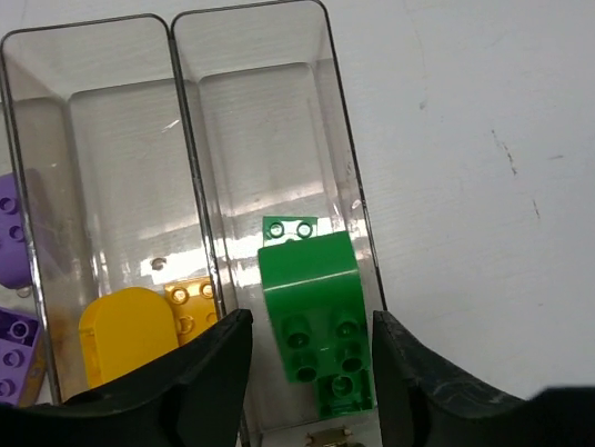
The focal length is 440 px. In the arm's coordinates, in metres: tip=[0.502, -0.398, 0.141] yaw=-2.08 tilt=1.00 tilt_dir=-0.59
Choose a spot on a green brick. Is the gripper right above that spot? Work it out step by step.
Green brick: at (312, 300)
Going straight down, the gripper lands at: (308, 320)
Offset right in the picture ≈ 0.001 m
Offset up in the picture ≈ 0.006 m
Picture right, in the arm's axes = (cos(yaw), sin(yaw)) = (cos(-2.08), sin(-2.08)) = (-0.487, -0.873)
Picture up, in the arm's axes = (-sin(yaw), cos(yaw)) = (0.873, -0.487)
Move = offset right × picture right + offset up × picture up = 0.001 × (-0.487, -0.873) + 0.006 × (0.873, -0.487) = (0.005, -0.004) m
Target = tip + move = (0.502, -0.398) + (0.005, -0.004) = (0.507, -0.402) m
Distance to move = √(0.005² + (-0.004)²) = 0.006 m
Lined up (within 0.02 m)? 0.006 < 0.02, so yes
